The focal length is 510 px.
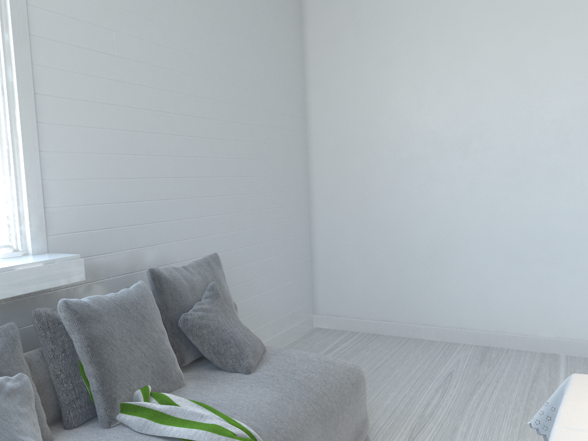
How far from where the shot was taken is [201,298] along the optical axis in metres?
3.00

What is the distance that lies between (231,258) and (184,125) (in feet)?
3.74

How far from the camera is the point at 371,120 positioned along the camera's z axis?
492 cm

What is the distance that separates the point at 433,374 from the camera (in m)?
3.98

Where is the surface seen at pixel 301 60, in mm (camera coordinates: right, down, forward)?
(73, -1719, 5174)

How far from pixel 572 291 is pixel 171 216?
10.8 ft

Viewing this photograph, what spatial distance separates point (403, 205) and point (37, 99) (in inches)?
129

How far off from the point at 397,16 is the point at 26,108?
3.42m

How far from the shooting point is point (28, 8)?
2593 mm

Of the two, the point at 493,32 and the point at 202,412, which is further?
the point at 493,32

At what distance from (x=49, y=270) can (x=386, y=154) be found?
3.35 metres

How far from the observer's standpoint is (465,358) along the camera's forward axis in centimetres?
431

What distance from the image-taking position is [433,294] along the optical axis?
15.8ft

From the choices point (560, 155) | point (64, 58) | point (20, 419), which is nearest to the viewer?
point (20, 419)

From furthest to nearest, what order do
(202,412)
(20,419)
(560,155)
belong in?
(560,155) → (202,412) → (20,419)

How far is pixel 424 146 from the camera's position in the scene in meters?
4.70

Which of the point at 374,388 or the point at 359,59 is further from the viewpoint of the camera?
the point at 359,59

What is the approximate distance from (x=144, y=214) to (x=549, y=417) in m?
2.51

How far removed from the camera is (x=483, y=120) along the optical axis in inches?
175

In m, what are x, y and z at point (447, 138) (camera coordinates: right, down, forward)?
(1.39, -0.83, 4.60)

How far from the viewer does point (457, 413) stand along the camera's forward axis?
131 inches

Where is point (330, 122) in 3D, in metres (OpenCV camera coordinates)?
(0.37, -1.08, 5.13)

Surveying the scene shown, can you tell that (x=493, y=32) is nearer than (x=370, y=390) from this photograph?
No
